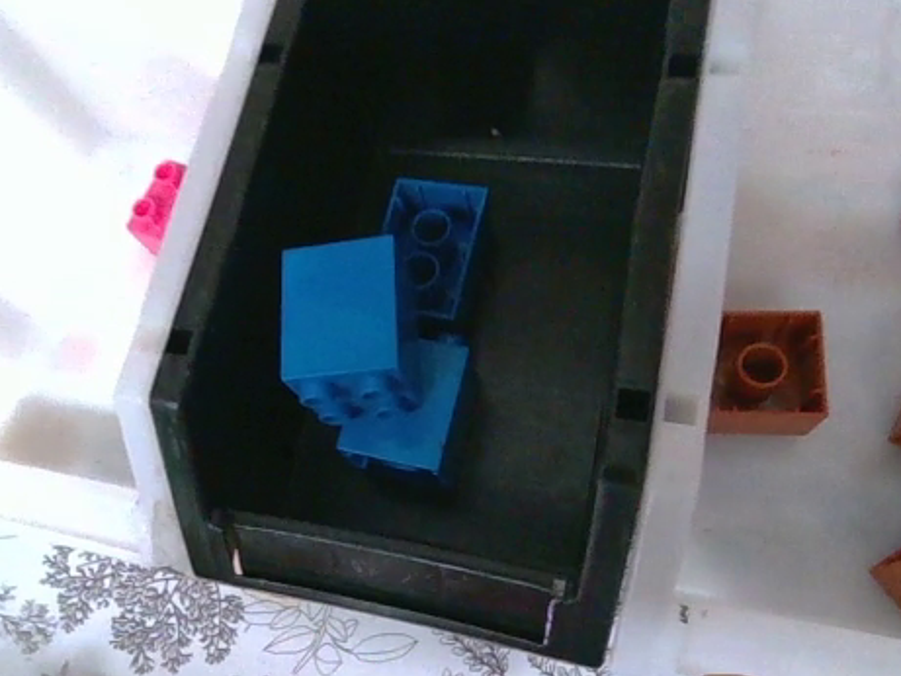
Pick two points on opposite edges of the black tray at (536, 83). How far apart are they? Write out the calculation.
Physical size ≈ 11.9 cm
Edges: (197, 252), (664, 315)
Size in the image = sqrt((664 - 197)^2 + (315 - 252)^2) = 471 px
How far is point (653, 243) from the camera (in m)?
0.175
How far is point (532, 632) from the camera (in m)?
0.200
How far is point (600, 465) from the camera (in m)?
0.165
